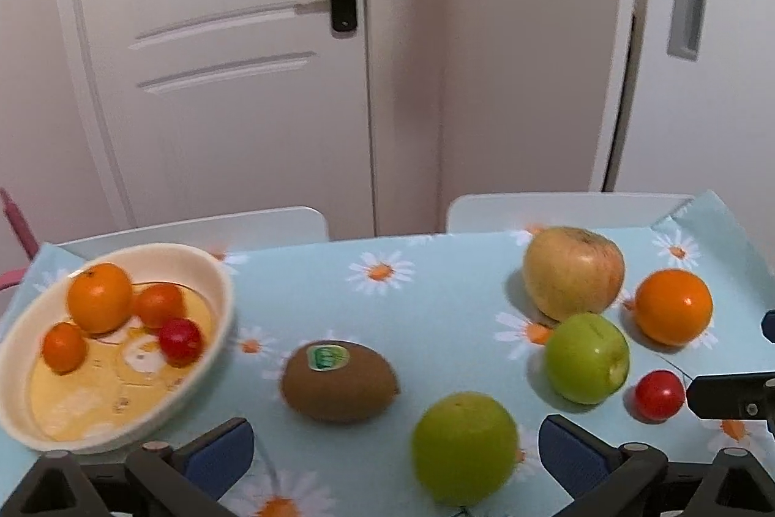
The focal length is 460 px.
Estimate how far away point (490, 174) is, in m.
0.82
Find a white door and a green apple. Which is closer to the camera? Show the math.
White door: pixel (220, 47), depth: about 94.9 cm
Green apple: pixel (465, 448), depth: about 19.3 cm
Depths: 19.3 < 94.9
Closer to the camera: green apple
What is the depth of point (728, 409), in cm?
14.7
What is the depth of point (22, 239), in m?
0.41
